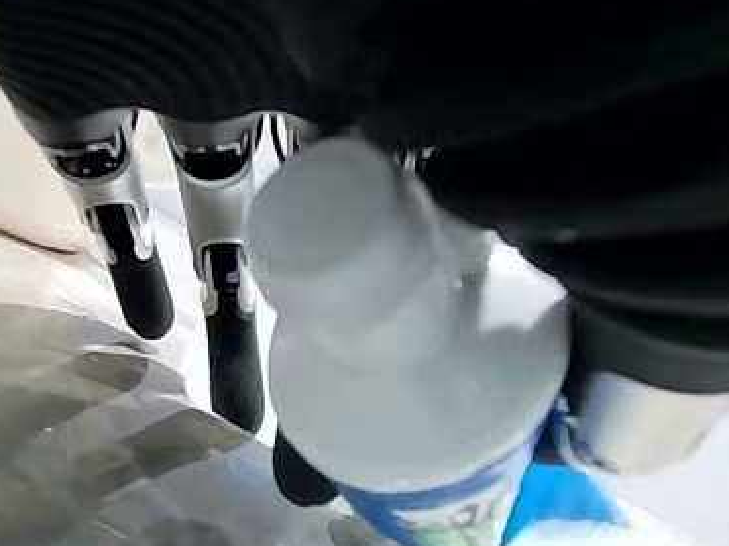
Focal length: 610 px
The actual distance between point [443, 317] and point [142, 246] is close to 3.2 inches.
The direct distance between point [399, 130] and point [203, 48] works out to 1.2 inches.
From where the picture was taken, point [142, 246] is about 6.0 inches away.
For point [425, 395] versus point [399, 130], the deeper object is point [425, 395].
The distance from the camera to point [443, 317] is 4.4 inches.
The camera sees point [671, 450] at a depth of 4.1 inches.
